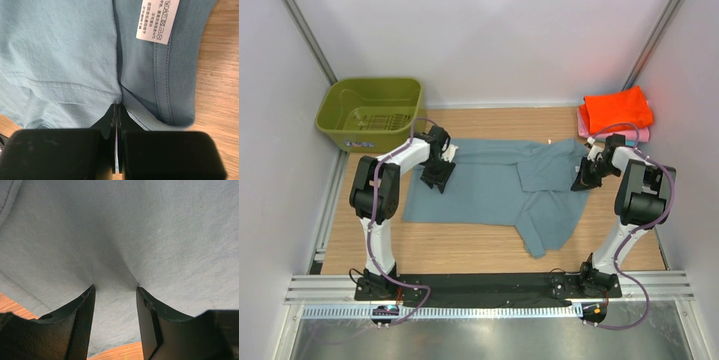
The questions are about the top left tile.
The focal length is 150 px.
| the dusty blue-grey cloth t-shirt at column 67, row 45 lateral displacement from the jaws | 4.6 centimeters left |
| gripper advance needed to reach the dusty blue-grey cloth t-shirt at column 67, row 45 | 3.6 centimeters |
